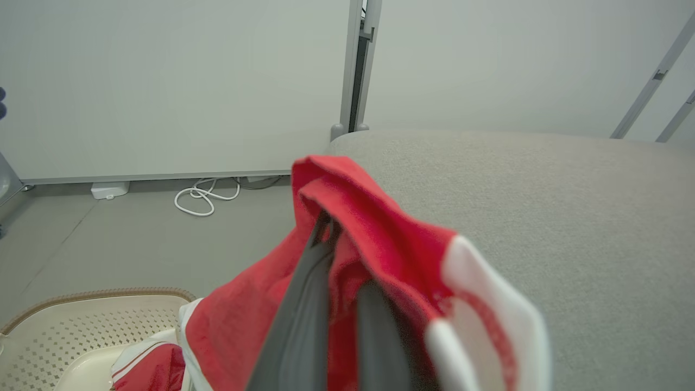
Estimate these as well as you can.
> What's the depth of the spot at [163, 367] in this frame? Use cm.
37.9
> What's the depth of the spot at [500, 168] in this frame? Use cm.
41.3
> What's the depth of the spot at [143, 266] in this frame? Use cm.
62.8
